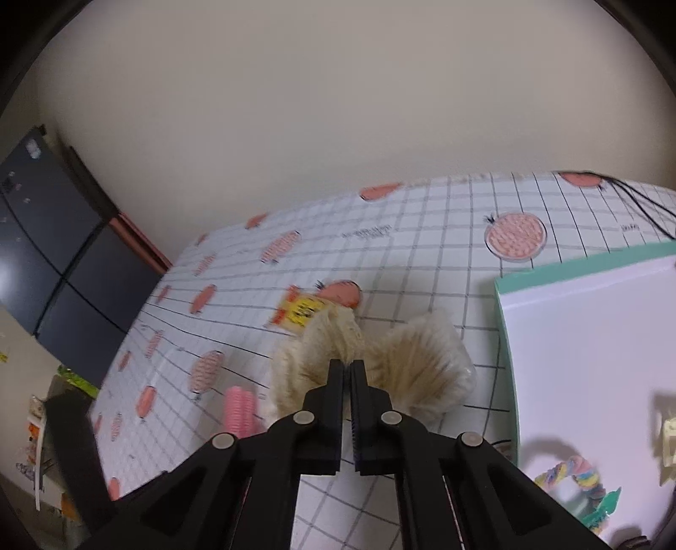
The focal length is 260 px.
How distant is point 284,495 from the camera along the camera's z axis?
0.153 feet

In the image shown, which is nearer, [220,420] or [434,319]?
[434,319]

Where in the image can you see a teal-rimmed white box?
(503, 322)

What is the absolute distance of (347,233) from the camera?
0.32m

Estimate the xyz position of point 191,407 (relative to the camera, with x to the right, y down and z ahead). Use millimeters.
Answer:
(-185, 133, 259)

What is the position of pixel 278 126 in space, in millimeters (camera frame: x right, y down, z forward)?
(-117, -310, 386)

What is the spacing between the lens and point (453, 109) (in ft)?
0.84

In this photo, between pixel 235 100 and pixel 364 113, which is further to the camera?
pixel 235 100

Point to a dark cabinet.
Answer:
[51,262]

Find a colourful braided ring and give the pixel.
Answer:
(566, 474)

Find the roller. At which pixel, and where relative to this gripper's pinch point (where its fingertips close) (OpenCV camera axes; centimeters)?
(239, 408), offset (-9.2, 6.1, 7.3)

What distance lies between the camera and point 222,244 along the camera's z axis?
548mm

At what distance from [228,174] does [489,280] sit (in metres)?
0.60

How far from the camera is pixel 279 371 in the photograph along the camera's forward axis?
0.479 feet

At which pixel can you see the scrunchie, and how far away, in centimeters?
(418, 360), 14.8 centimeters

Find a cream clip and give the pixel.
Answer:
[672,432]

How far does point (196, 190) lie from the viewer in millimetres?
638

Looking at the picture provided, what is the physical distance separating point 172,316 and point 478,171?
0.60 m

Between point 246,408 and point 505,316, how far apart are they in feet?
0.74

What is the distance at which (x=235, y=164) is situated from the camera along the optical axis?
50.2 centimetres

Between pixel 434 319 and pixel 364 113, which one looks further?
pixel 364 113

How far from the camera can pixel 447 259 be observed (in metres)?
0.22

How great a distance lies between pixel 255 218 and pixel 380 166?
30.2cm
